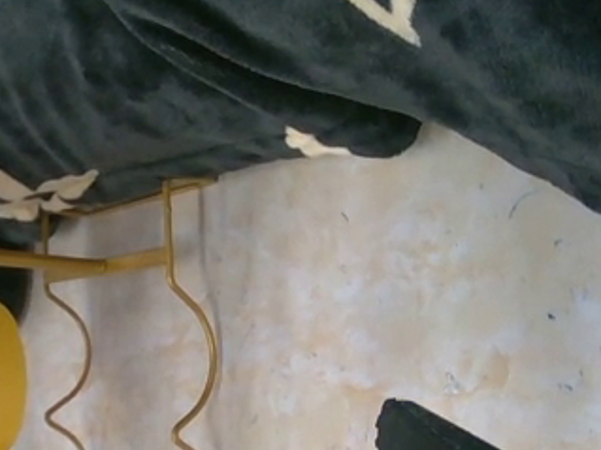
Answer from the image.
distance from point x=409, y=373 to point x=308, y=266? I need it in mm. approximately 95 millimeters
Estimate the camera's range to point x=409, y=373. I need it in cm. approximately 41.3 centimeters
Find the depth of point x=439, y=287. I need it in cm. approximately 41.0 centimeters
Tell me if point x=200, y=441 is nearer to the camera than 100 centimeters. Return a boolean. true
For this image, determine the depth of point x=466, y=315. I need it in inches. approximately 15.7 inches
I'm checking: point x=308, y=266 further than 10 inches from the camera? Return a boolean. true
